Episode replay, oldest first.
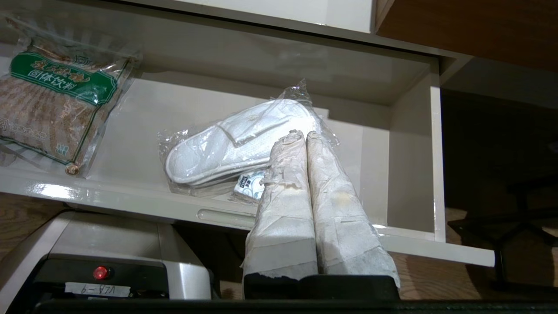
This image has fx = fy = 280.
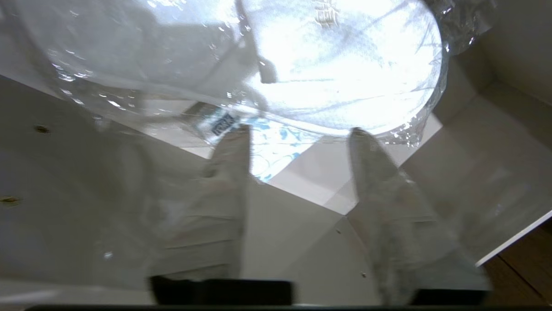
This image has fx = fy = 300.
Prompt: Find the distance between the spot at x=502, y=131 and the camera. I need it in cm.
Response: 32.6 centimetres

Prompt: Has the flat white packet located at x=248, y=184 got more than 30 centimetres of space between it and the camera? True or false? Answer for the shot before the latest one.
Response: True

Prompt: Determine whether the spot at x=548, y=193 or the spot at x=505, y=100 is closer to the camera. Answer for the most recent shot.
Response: The spot at x=548, y=193

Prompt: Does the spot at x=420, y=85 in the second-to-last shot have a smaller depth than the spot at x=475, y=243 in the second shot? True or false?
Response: False

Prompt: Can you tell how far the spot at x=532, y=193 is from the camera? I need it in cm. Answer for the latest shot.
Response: 28.7 centimetres

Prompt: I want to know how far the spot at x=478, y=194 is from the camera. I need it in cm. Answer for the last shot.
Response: 32.3 centimetres

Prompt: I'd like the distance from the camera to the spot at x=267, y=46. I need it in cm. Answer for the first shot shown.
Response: 44.4 centimetres

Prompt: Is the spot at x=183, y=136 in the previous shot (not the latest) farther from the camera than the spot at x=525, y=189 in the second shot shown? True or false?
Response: True

